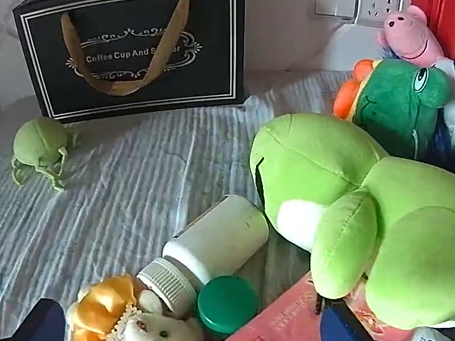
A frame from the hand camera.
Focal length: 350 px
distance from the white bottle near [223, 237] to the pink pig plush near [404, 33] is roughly 320 millimeters
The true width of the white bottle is 46 millimeters.
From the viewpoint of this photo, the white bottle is 256 millimeters away.
